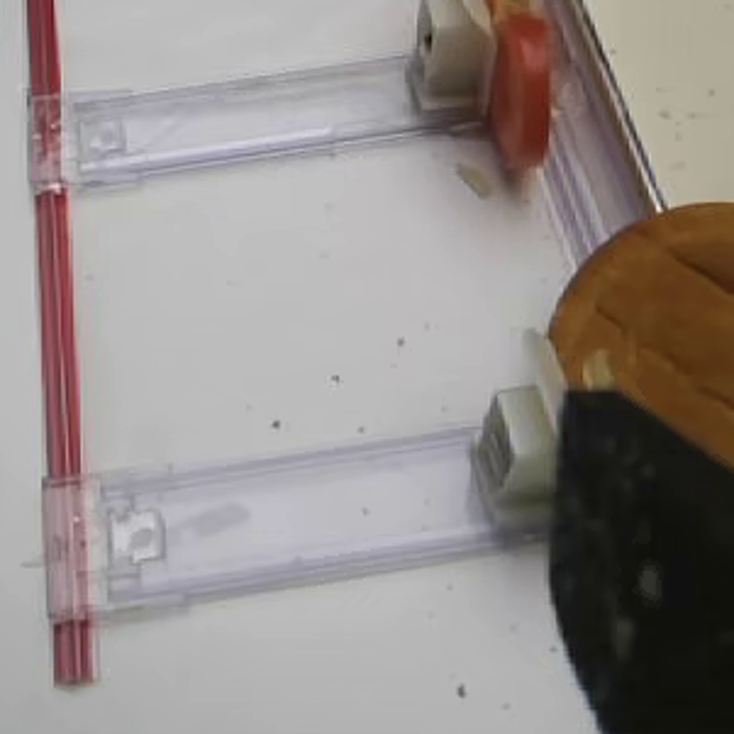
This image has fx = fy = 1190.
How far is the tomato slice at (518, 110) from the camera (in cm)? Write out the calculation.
Actual size ~ 4.6 cm
Opposite edges: (517, 169), (522, 13)
Size in the image = sqrt((522 - 517)**2 + (169 - 13)**2) = 156 px
Distance = focal length * actual size / size in the image = 1190 * 4.6 / 156 = 35.1 cm
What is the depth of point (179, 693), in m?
0.309
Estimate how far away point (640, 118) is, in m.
0.397
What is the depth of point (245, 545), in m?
0.329
